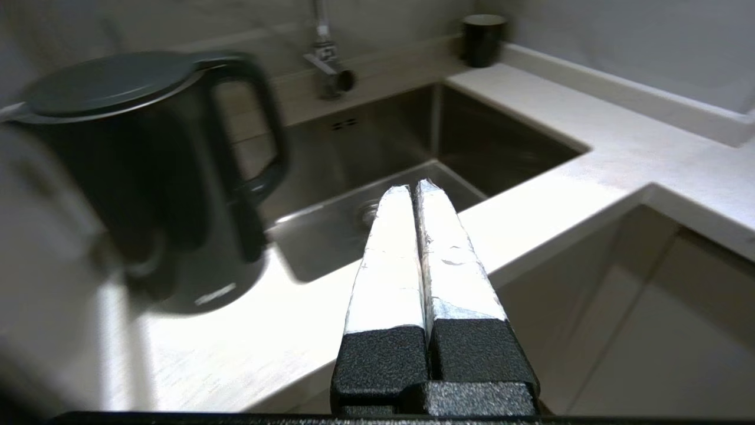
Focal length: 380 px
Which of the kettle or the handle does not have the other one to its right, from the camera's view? the handle
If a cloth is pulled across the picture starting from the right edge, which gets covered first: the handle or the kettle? the handle
